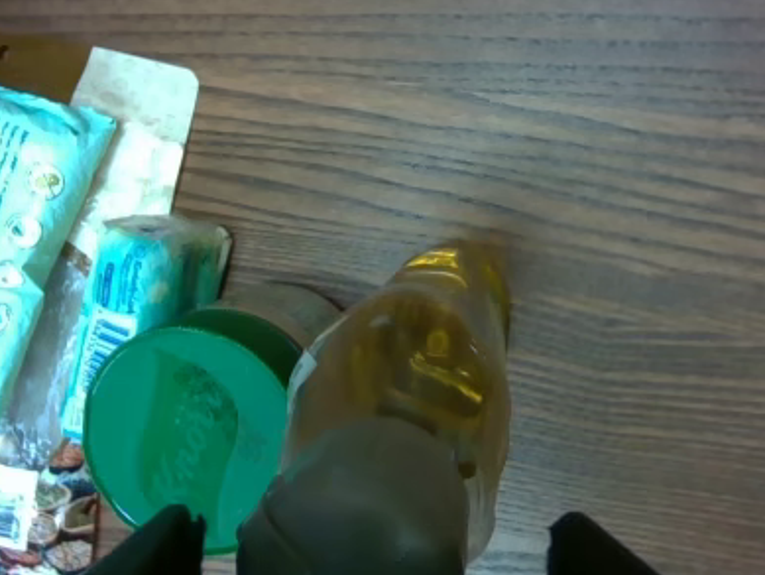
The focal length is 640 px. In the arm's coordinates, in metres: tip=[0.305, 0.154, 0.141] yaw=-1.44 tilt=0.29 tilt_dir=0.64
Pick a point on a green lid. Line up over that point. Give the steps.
Green lid: at (187, 390)
Where the gripper would land: (388, 542)
Error right in the picture ~ -0.065 m
Error up in the picture ~ -0.001 m
Picture right, in the arm's axes = (cos(yaw), sin(yaw)) = (cos(-1.44), sin(-1.44)) = (0.130, -0.991)
Picture up, in the arm's axes = (-sin(yaw), cos(yaw)) = (0.991, 0.130)
Move = error right * picture right + error up * picture up = -0.065 * (0.130, -0.991) + (-0.001) * (0.991, 0.130) = (-0.009, 0.064) m
Target = tip + move = (0.305, 0.154) + (-0.009, 0.064) = (0.296, 0.218) m
Length of the move = sqrt((-0.009)**2 + 0.064**2) = 0.065 m
Lined up before moving (within 0.02 m)? 0.065 >= 0.02, so no
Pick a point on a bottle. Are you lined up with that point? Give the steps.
Bottle: at (366, 528)
Where the gripper would land: (388, 542)
Error right in the picture ~ -0.001 m
Error up in the picture ~ 0.010 m
Picture right, in the arm's axes = (cos(yaw), sin(yaw)) = (cos(-1.44), sin(-1.44)) = (0.130, -0.991)
Picture up, in the arm's axes = (-sin(yaw), cos(yaw)) = (0.991, 0.130)
Move = error right * picture right + error up * picture up = -0.001 * (0.130, -0.991) + 0.010 * (0.991, 0.130) = (0.010, 0.002) m
Target = tip + move = (0.305, 0.154) + (0.010, 0.002) = (0.315, 0.156) m
Length of the move = sqrt(0.010**2 + 0.002**2) = 0.010 m
Lined up (within 0.02 m)? 0.010 < 0.02, so yes
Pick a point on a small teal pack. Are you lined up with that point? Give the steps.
Small teal pack: at (156, 274)
Where the gripper would land: (388, 542)
Error right in the picture ~ -0.090 m
Error up in the picture ~ 0.026 m
Picture right, in the arm's axes = (cos(yaw), sin(yaw)) = (cos(-1.44), sin(-1.44)) = (0.130, -0.991)
Picture up, in the arm's axes = (-sin(yaw), cos(yaw)) = (0.991, 0.130)
Move = error right * picture right + error up * picture up = -0.090 * (0.130, -0.991) + 0.026 * (0.991, 0.130) = (0.014, 0.093) m
Target = tip + move = (0.305, 0.154) + (0.014, 0.093) = (0.319, 0.247) m
Length of the move = sqrt(0.014**2 + 0.093**2) = 0.094 m
Lined up (within 0.02 m)? 0.094 >= 0.02, so no
